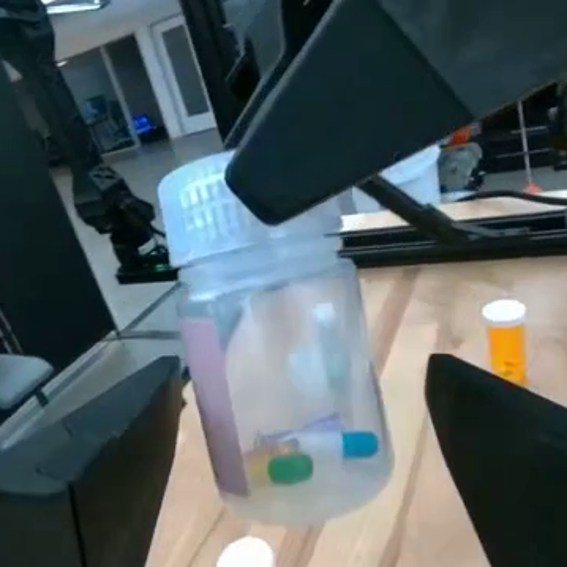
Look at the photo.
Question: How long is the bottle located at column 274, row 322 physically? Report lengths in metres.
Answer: Roughly 0.051 m.

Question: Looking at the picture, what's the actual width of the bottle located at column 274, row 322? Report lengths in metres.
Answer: Roughly 0.032 m.

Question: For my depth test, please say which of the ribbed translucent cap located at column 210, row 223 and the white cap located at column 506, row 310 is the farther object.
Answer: The white cap.

